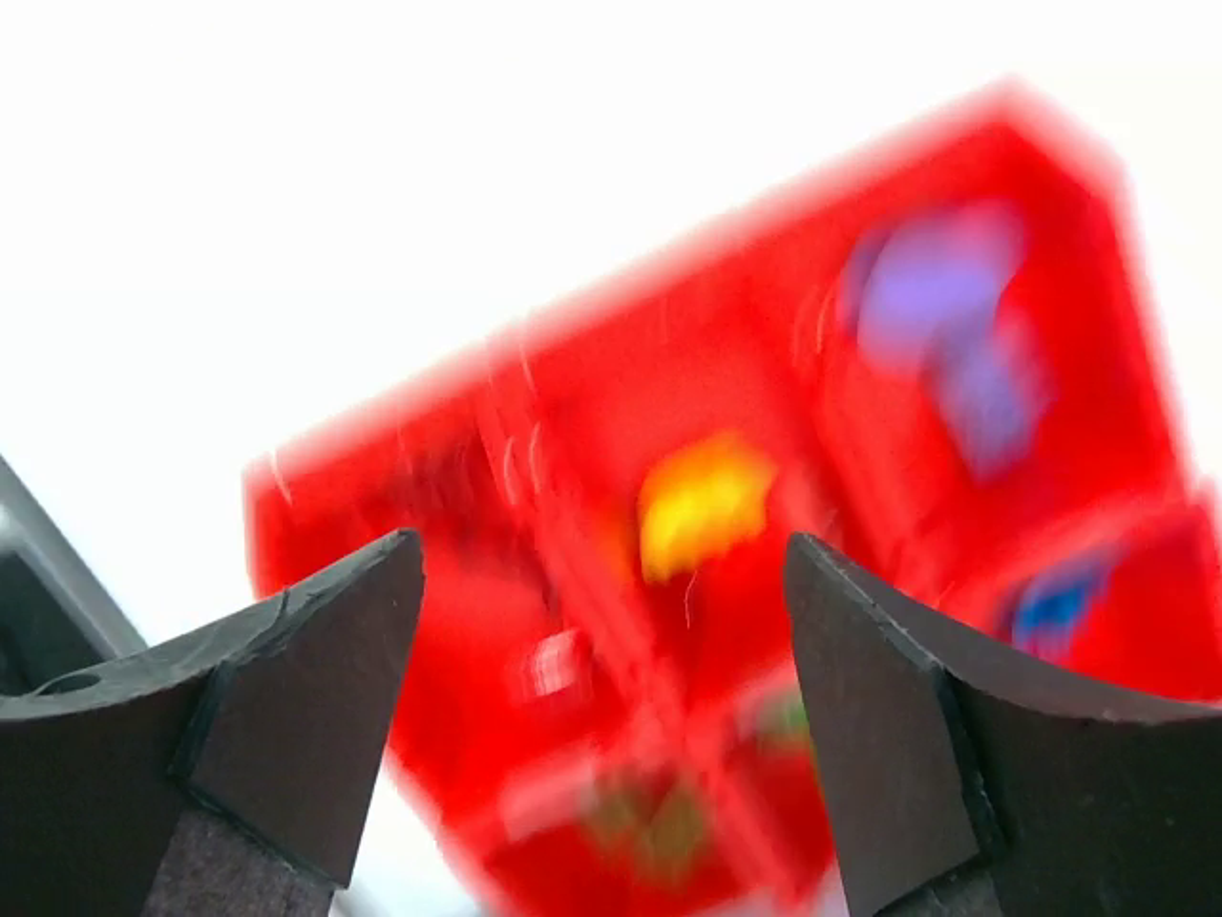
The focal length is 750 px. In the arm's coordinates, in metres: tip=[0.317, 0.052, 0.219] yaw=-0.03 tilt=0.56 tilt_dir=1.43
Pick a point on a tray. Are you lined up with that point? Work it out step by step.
Tray: pixel (573, 440)
Where the gripper would land: (590, 363)
Error right in the image ≈ -0.008 m
Error up in the image ≈ -0.034 m
Image right, in the arm's axes = (cos(yaw), sin(yaw)) = (cos(-0.03), sin(-0.03)) = (1.000, -0.030)
Image up, in the arm's axes = (-sin(yaw), cos(yaw)) = (0.030, 1.000)
Move = error right × image right + error up × image up = -0.008 × (1.000, -0.030) + (-0.034) × (0.030, 1.000) = (-0.009, -0.034) m
Goal = tip + move = (0.317, 0.052) + (-0.009, -0.034) = (0.308, 0.018) m
Distance to move = √((-0.009)² + (-0.034)²) = 0.035 m
Lined up (within 0.02 m)? 0.035 ≥ 0.02, so no
